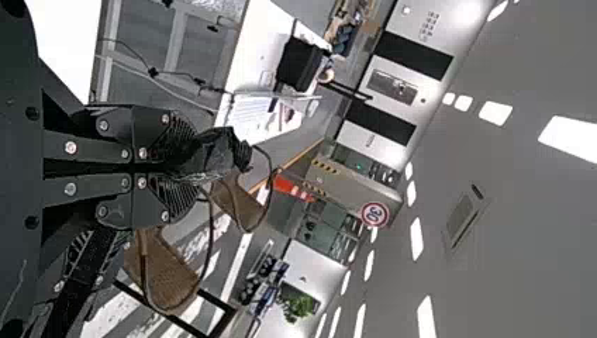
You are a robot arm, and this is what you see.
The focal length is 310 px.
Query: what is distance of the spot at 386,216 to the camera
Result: About 481.6 centimetres
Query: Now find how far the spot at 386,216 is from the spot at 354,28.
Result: About 318.9 centimetres
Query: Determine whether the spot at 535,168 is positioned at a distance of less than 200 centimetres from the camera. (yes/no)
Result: No
